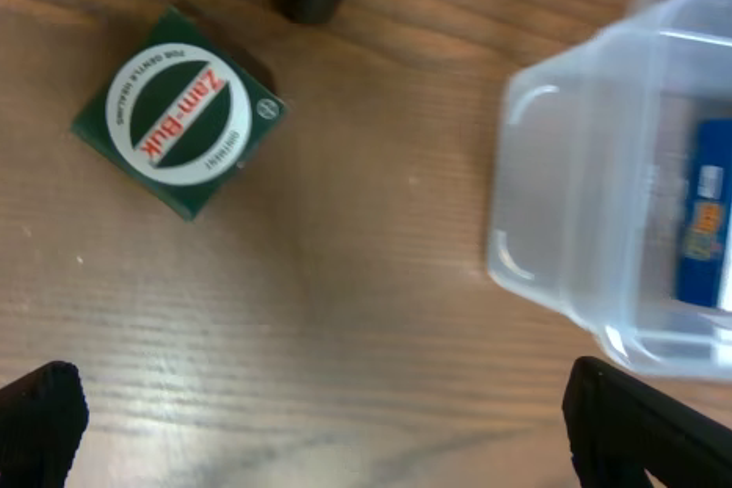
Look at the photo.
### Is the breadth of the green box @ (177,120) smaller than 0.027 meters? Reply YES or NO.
NO.

